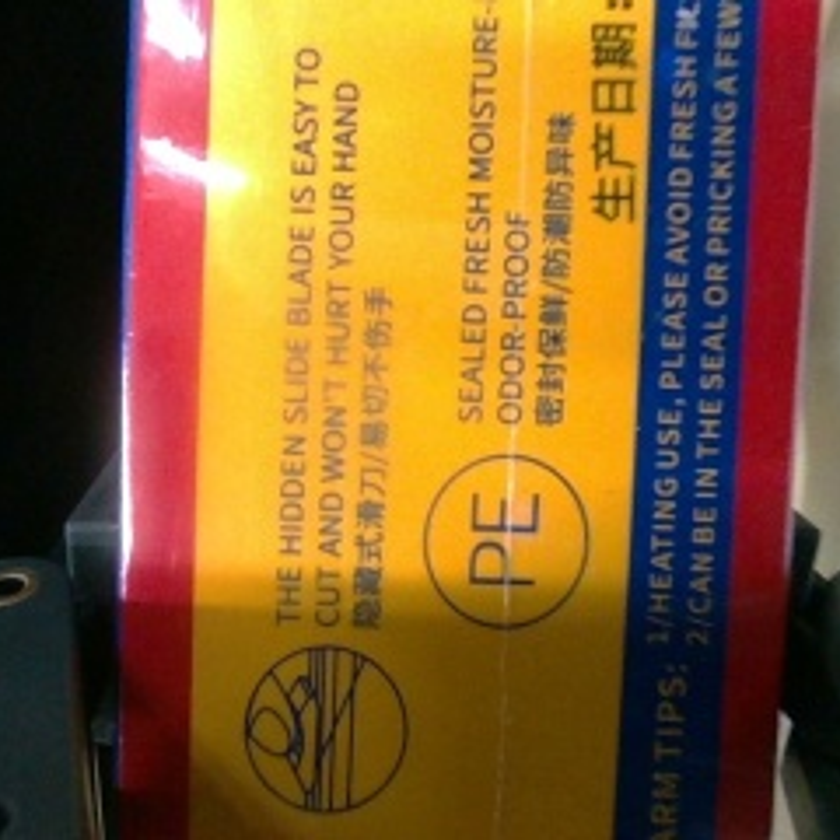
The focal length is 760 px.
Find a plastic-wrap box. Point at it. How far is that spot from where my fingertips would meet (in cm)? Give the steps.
Where the fingertips would meet: pixel (387, 463), depth ≈ 11.2 cm
Plastic-wrap box: pixel (463, 421), depth ≈ 6.6 cm
Forward = object depth - fingertip depth = 6.6 - 11.2 = -4.6 cm
Right of the fingertips ≈ 0.3 cm
Down from the fingertips ≈ -0.6 cm
Straight-line distance = √(forward² + right² + down²) = √((-4.6)² + 0.3² + (-0.6)²) = 4.6 cm
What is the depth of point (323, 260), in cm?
6.5
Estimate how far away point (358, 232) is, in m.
0.064
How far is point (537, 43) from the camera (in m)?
0.063
